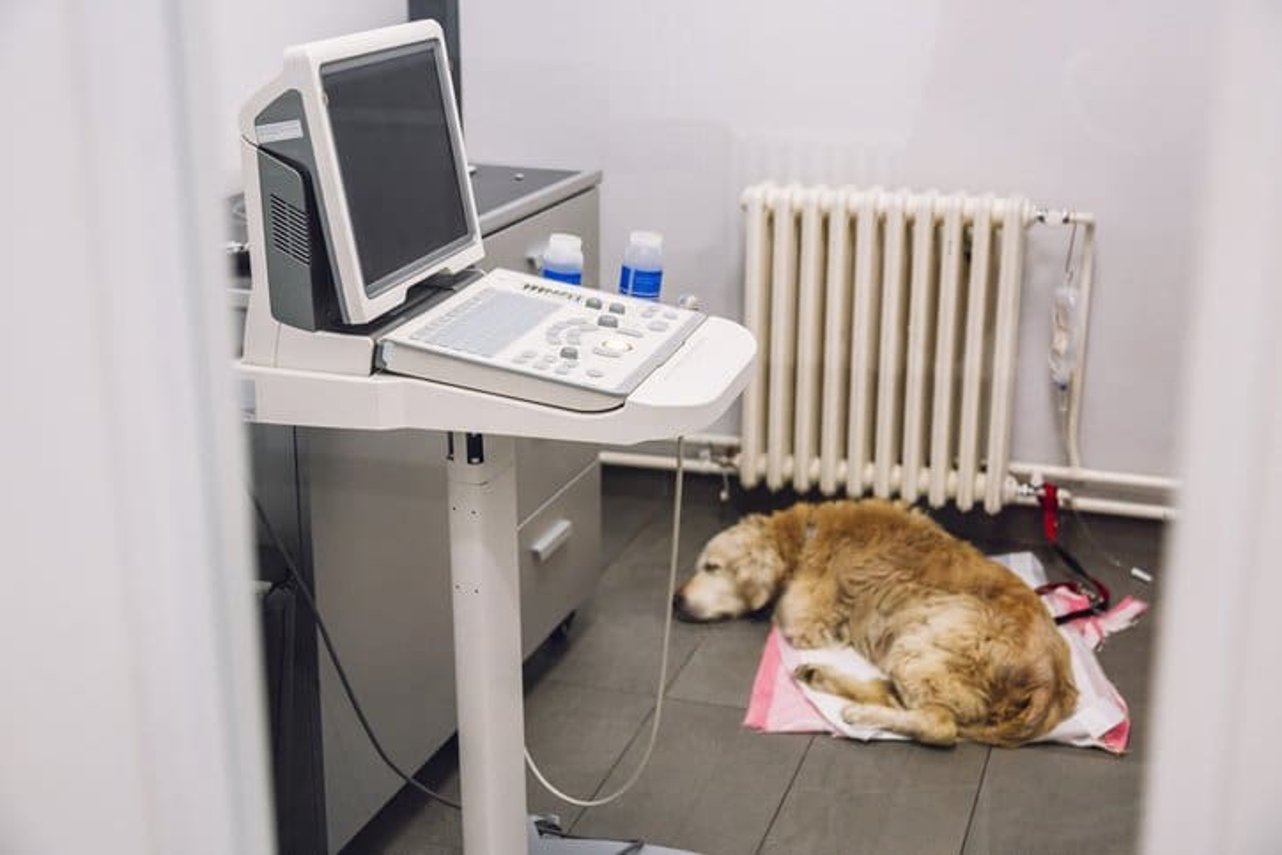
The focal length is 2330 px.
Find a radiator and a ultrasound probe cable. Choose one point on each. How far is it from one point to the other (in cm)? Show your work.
Radiator: pixel (880, 344), depth ~ 425.5 cm
Ultrasound probe cable: pixel (661, 668), depth ~ 382.7 cm
Offset in the image plane ~ 68.0 cm
Depth offset = 425.5 - 382.7 = 42.8 cm
Total distance = sqrt(offset in the image plane**2 + depth offset**2) = sqrt(68.0**2 + 42.8**2) = 80.3 cm
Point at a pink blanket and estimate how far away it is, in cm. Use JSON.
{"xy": [826, 708], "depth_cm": 376.6}
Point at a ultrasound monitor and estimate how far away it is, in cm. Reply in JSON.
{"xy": [358, 177], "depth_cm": 289.9}
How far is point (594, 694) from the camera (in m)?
3.829
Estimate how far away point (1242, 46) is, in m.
2.079
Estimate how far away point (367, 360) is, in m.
2.871
